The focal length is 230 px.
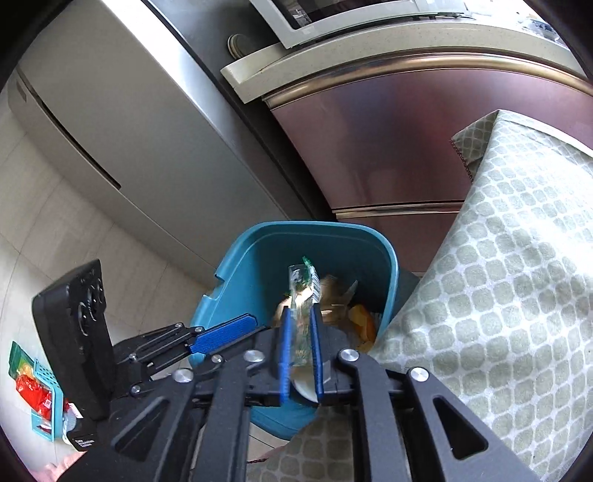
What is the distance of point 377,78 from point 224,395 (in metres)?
0.382

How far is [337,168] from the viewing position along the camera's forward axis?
0.435m

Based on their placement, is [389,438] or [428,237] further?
[428,237]

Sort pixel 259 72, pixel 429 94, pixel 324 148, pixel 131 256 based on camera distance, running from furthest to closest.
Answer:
pixel 131 256
pixel 324 148
pixel 259 72
pixel 429 94

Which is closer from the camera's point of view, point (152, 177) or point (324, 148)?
point (324, 148)

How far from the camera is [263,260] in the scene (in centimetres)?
28.4

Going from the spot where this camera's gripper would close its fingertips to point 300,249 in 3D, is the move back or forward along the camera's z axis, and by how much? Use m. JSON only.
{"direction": "forward", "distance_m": 0.131}

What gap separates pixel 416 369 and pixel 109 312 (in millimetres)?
1292

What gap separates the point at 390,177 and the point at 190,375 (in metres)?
0.453

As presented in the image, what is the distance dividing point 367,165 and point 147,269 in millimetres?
1171

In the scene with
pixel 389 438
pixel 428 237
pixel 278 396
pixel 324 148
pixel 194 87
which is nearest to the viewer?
pixel 389 438

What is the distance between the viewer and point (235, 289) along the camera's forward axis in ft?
0.871

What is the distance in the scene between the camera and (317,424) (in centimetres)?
8.0

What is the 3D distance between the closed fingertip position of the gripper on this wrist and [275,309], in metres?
0.197

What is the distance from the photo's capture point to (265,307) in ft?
1.002

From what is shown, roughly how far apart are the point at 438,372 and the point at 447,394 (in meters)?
0.020

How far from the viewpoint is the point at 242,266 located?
0.269 m

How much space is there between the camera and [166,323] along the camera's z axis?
43.49 inches

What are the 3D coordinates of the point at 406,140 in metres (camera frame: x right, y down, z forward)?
(0.186, -0.199, 0.321)

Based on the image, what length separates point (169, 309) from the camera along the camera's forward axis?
1132mm

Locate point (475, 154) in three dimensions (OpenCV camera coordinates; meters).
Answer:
(0.174, -0.101, 0.156)

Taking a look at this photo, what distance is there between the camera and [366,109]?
0.977 feet

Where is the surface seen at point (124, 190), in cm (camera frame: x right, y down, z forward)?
(-55.0, -21.0, 54.4)

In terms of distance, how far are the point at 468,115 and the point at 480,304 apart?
34.2 centimetres

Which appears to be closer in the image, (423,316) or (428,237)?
(423,316)

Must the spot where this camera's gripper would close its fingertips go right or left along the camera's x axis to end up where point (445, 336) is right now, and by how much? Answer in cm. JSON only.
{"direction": "right", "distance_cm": 6.0}

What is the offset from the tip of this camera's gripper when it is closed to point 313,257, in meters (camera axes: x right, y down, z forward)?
(0.017, -0.036, 0.131)
